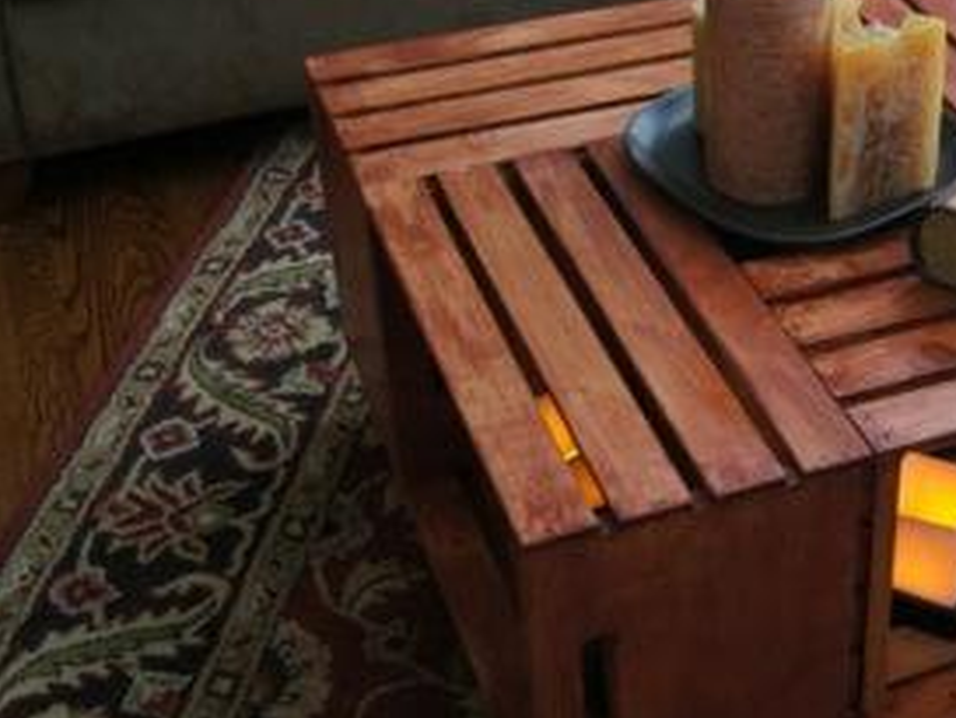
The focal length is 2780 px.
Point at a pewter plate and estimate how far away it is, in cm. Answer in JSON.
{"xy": [768, 225], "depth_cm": 232.0}
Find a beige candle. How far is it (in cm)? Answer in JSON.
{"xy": [765, 47], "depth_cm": 226.9}
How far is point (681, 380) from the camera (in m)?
2.18
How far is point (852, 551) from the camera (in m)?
2.17
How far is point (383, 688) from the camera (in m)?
2.49
